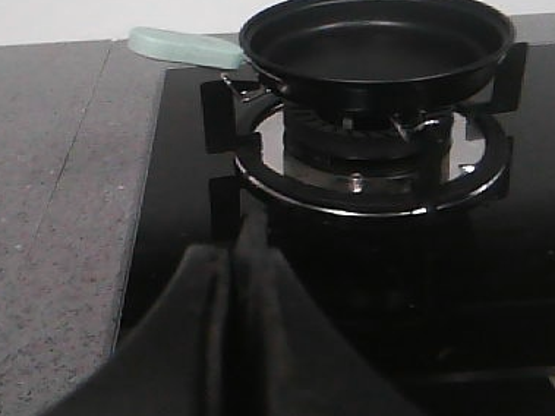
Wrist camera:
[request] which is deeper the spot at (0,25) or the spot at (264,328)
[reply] the spot at (0,25)
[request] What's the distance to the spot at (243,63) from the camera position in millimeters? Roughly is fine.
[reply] roughly 428 millimeters
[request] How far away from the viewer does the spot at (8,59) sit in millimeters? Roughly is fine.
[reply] roughly 678 millimeters
